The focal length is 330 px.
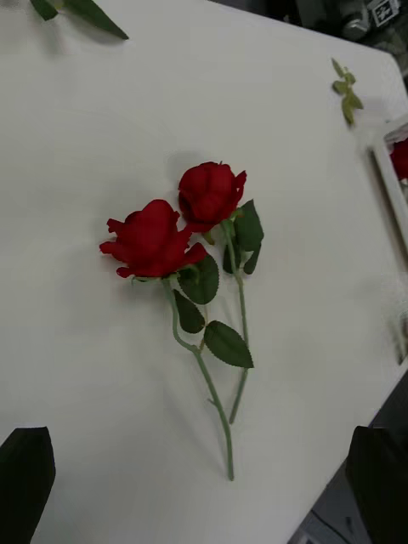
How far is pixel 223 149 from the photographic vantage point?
0.452 metres

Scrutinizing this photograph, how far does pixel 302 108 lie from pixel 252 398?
0.505 m

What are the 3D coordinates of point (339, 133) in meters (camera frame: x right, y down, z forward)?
(0.278, -0.280, 0.669)

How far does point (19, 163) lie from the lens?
291 millimetres

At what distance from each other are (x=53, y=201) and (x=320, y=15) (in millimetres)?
2422

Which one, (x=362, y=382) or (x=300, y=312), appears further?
(x=362, y=382)

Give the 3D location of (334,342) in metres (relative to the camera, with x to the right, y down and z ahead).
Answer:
(0.212, 0.114, 0.532)

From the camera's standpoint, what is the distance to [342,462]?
494 millimetres

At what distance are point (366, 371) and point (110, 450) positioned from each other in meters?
0.467

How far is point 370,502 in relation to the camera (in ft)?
0.290

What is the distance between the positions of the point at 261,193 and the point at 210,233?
130 millimetres

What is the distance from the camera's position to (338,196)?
0.623 metres

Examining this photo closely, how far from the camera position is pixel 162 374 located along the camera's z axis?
1.113 ft

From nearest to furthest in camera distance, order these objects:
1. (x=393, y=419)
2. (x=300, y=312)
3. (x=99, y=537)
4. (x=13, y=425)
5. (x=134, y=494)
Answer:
(x=13, y=425) → (x=99, y=537) → (x=134, y=494) → (x=300, y=312) → (x=393, y=419)

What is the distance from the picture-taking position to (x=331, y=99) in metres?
0.678

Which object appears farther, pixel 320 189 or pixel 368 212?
pixel 368 212

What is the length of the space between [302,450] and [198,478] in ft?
0.571

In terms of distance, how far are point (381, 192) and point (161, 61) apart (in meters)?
0.566

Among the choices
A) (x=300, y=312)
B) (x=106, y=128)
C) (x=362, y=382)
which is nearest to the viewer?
(x=106, y=128)

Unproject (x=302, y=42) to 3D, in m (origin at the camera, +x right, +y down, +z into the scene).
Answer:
(0.195, -0.449, 0.642)

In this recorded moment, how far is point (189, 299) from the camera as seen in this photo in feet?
1.098

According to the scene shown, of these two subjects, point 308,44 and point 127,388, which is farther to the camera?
point 308,44

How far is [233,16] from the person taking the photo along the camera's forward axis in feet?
1.706
